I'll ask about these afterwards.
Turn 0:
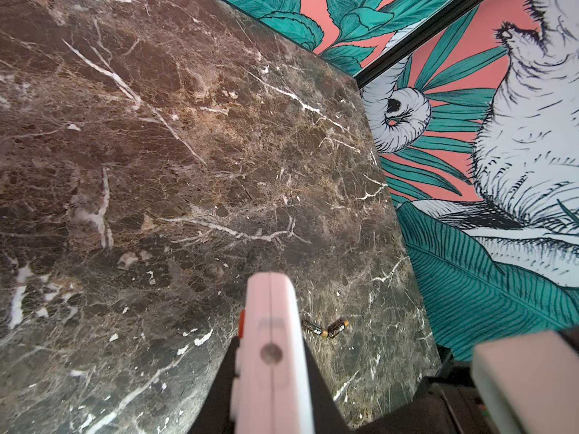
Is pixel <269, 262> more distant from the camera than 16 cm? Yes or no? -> Yes
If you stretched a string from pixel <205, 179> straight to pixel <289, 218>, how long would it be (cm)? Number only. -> 14
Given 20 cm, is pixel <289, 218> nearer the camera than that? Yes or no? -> No
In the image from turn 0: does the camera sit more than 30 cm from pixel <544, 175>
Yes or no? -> Yes
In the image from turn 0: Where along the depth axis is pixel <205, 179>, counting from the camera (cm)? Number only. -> 28
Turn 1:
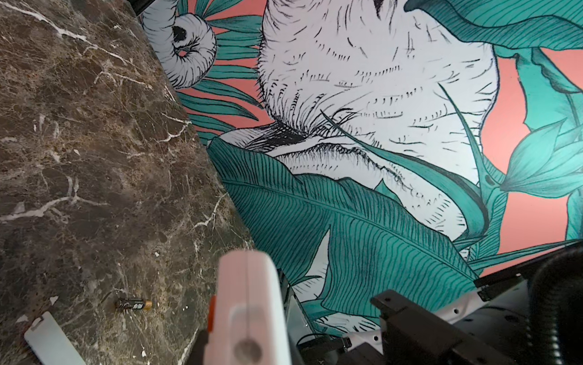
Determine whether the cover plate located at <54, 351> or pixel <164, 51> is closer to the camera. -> cover plate located at <54, 351>
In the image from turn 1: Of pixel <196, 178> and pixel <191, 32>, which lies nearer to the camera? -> pixel <196, 178>
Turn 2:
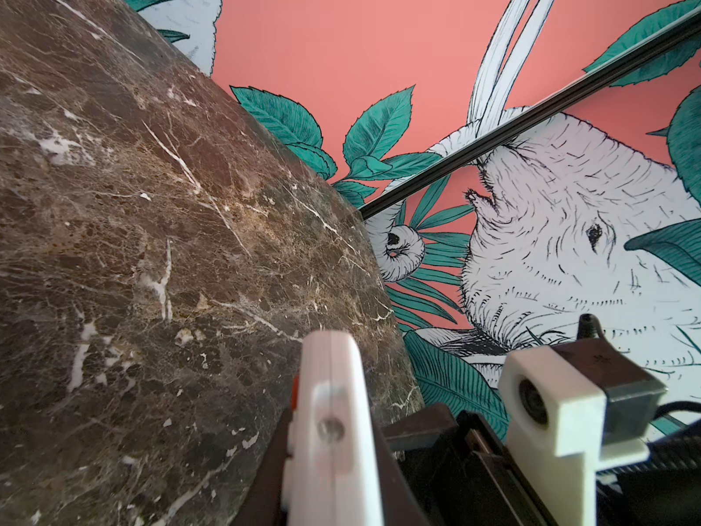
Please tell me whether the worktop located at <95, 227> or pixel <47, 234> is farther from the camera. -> worktop located at <95, 227>
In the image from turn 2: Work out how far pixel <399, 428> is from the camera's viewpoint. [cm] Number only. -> 18
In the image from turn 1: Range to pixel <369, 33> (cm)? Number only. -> 67
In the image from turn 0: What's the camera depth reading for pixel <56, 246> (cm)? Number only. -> 18
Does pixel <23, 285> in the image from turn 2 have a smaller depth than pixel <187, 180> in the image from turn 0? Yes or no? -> Yes
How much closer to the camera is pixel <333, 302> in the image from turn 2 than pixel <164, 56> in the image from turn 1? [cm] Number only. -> 23
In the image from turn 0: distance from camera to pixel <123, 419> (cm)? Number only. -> 18
